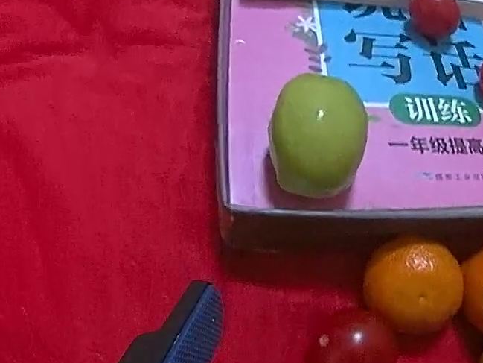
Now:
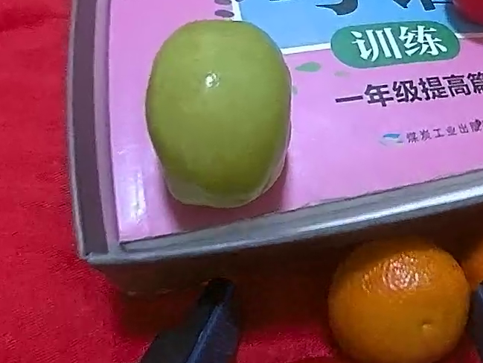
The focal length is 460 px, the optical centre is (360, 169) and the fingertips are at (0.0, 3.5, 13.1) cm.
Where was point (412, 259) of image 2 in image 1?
[426, 251]
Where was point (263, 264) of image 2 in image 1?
[324, 240]
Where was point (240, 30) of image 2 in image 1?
[338, 84]
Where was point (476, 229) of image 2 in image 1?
[475, 241]
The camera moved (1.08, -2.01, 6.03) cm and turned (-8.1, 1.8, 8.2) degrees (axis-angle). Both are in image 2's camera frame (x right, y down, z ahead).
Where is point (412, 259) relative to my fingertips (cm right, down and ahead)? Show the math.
Same point in image 1: (426, 251)
Lens distortion: small
Corrected for the turn = (426, 251) rotated by (8.1, -1.8, -8.2) degrees = (417, 176)
Parallax in y = 176 - 259 = -83 px
Pixels from centre = 176 - 169 = 7 px
Depth = (focal length * move down - pixels from centre * move ahead) / parallax = (460 * (-2.01) - 7 * 6.03) / (-83) = (-924.6 - 42.21) / (-83) = -966.81 / (-83) = 11.6 cm
Right of the camera = (x - centre x) * depth / focal length = (412 - 360) * 11.6 / 460 = 1.3 cm
Down from the camera = (y - centre y) * depth / focal length = (259 - 169) * 11.6 / 460 = 2.3 cm
From the fingertips = (right, down, depth) - fingertips = (1.3, 2.3, 11.6) - (0.0, 3.5, 13.1) = (1.3, -1.2, -1.5) cm
Would the fingertips close on that exact spot? maybe
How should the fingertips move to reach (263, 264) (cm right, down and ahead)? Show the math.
Same point in image 1: (324, 240)
Lens distortion: small
Corrected for the turn = (324, 240) rotated by (8.1, -1.8, -8.2) degrees = (316, 180)
Parallax in y = 180 - 264 = -84 px
Pixels from centre = 180 - 169 = 11 px
Depth = (focal length * move down - pixels from centre * move ahead) / parallax = (460 * (-2.01) - 11 * 6.03) / (-84) = (-924.6 - 66.33) / (-84) = -990.93 / (-84) = 11.8 cm
Right of the camera = (x - centre x) * depth / focal length = (263 - 360) * 11.8 / 460 = -2.5 cm
Down from the camera = (y - centre y) * depth / focal length = (264 - 169) * 11.8 / 460 = 2.4 cm
From the fingertips = (right, down, depth) - fingertips = (-2.5, 2.4, 11.8) - (0.0, 3.5, 13.1) = (-2.5, -1.1, -1.3) cm
Would the fingertips close on that exact spot? maybe
